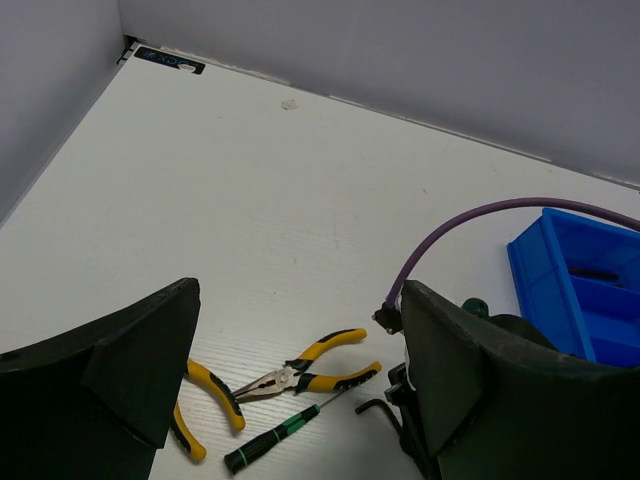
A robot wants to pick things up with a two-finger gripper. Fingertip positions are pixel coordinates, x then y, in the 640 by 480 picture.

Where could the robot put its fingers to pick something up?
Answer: [[305, 332], [327, 407]]

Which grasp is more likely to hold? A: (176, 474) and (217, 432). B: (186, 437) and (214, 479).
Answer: A

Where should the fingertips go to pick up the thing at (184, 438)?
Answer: [[174, 458], [206, 430]]

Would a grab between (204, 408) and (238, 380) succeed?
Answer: Yes

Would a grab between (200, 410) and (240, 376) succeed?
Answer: Yes

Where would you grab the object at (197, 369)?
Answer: [[207, 406], [236, 381]]

